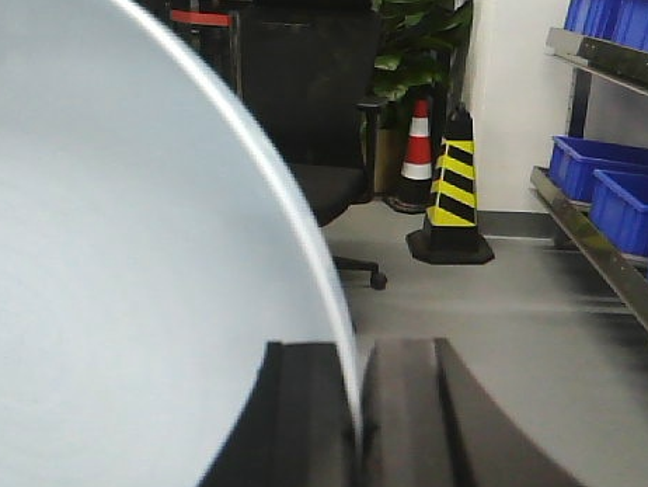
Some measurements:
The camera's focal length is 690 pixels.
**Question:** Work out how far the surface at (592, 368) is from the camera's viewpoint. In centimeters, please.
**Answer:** 209.0 centimeters.

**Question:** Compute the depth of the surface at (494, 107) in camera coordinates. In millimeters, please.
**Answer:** 2895 millimeters.

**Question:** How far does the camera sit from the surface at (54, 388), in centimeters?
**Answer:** 15.4 centimeters.

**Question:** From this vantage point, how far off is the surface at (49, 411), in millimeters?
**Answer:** 155 millimeters.

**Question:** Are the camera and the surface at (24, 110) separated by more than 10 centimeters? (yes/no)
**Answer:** Yes.

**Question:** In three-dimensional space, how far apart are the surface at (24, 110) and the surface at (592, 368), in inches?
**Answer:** 85.4 inches.

